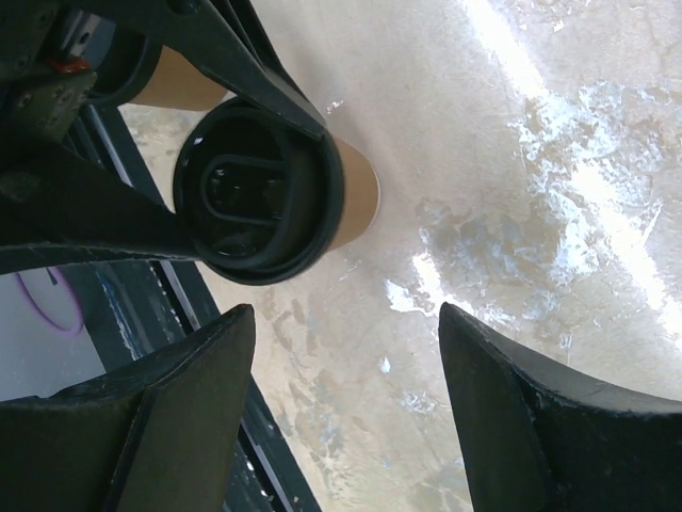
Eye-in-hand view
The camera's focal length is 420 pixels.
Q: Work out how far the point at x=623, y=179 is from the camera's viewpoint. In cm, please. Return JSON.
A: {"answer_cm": 21.3}
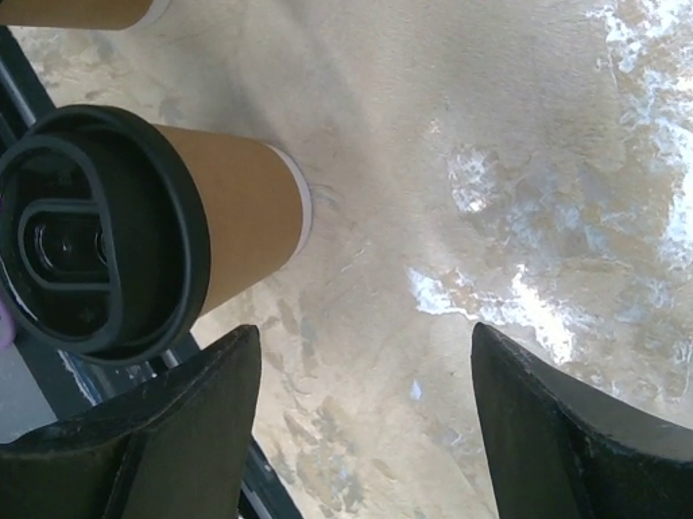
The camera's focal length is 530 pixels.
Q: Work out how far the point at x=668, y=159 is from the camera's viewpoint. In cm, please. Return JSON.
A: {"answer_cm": 17.6}
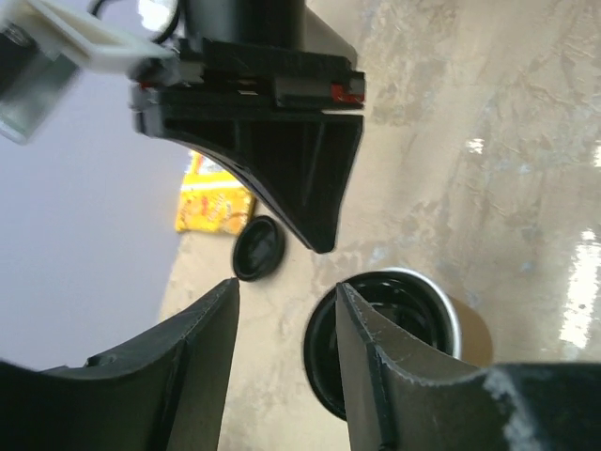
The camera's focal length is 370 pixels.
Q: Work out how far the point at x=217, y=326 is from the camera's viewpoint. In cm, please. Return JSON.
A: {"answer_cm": 10.8}
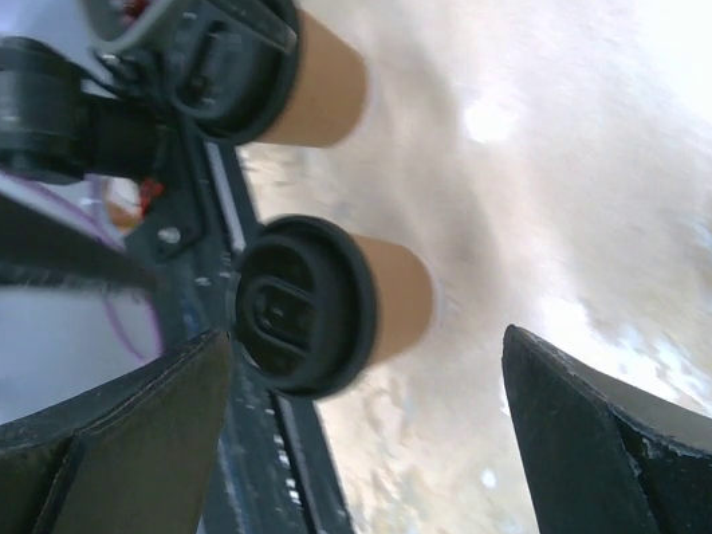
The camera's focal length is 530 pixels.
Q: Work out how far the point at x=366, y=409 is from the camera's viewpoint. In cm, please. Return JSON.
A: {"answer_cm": 34.0}
